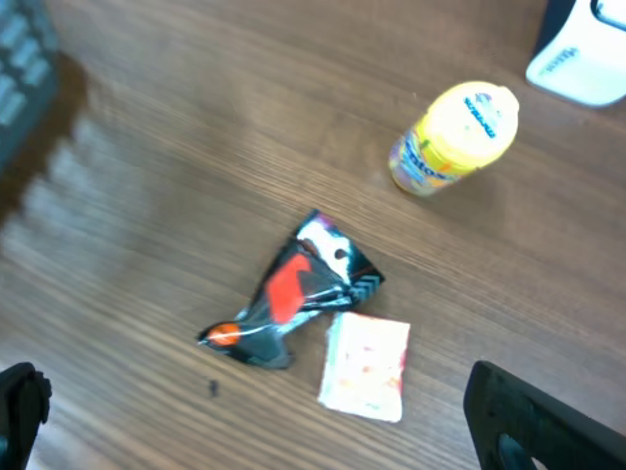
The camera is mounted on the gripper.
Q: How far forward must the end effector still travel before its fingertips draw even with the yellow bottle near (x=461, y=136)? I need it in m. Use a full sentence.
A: The along-axis distance from the fingertips to the yellow bottle near (x=461, y=136) works out to 0.214 meters.
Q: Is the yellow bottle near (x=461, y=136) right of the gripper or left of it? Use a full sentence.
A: For alignment with the yellow bottle near (x=461, y=136), the direction of travel is right.
